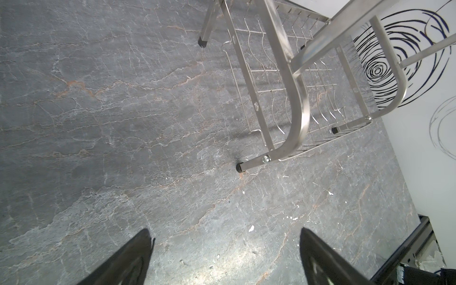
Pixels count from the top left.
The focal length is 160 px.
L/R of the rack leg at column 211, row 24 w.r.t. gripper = left
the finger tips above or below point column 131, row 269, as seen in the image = above
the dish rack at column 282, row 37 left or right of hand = right
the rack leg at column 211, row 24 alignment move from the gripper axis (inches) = left by 0.8, then up by 5.4
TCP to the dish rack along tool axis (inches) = 4.6
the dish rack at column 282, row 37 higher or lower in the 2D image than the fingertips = higher
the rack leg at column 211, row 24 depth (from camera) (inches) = 10.4
